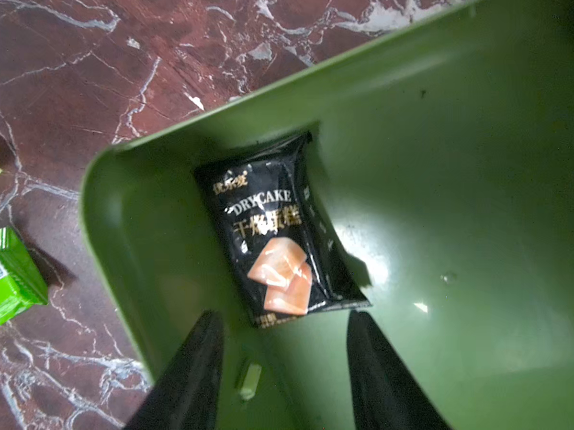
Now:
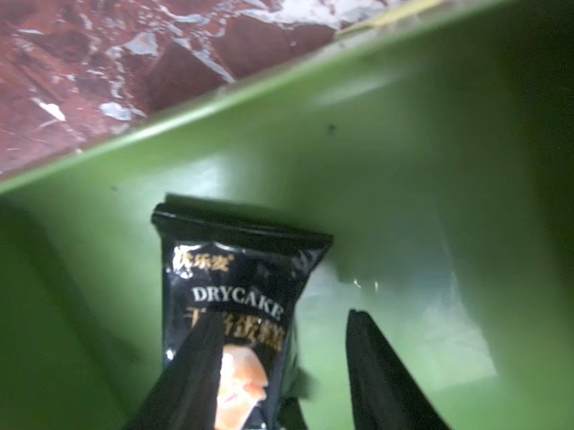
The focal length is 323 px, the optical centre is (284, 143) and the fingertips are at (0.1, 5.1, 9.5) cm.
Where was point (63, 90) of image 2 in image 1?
[204, 87]
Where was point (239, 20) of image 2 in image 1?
[334, 31]
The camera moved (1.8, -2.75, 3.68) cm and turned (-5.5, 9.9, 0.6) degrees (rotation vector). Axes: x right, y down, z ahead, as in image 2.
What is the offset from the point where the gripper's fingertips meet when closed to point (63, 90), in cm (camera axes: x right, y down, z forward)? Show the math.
Same point in image 1: (204, 87)
Lens distortion: small
Without the rotation = (204, 87) rotated by (5.5, -9.9, -0.6) degrees = (138, 51)
Disparity in x = 138 - 63 = 75 px
Pixels from centre = 138 - 284 = -146 px
Depth = (focal length × move right - pixels from centre × move ahead) / disparity = (323 × 1.8 - (-146) × 3.68) / 75 = (581.4 - (-537.28)) / 75 = 1118.68 / 75 = 14.9 cm
Right of the camera = (x - centre x) × depth / focal length = (63 - 284) × 14.9 / 323 = -10.2 cm
Down from the camera = (y - centre y) × depth / focal length = (90 - 143) × 14.9 / 323 = -2.4 cm
Offset = (right, down, depth) - fingertips = (-10.2, -2.4, 14.9) - (0.1, 5.1, 9.5) = (-10.3, -7.5, 5.4) cm
Between the fingers? no
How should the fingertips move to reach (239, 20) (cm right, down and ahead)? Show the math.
Same point in image 1: (334, 31)
Lens distortion: small
Without the rotation = (334, 31) rotated by (5.5, -9.9, -0.6) degrees = (277, -4)
Disparity in x = 277 - 239 = 38 px
Pixels from centre = 277 - 284 = -7 px
Depth = (focal length × move right - pixels from centre × move ahead) / disparity = (323 × 1.8 - (-7) × 3.68) / 38 = (581.4 - (-25.76)) / 38 = 607.16 / 38 = 16.0 cm
Right of the camera ≈ -2.2 cm
Down from the camera ≈ -5.7 cm
Offset = (right, down, depth) - fingertips = (-2.2, -5.7, 16.0) - (0.1, 5.1, 9.5) = (-2.3, -10.8, 6.5) cm
Between the fingers? no
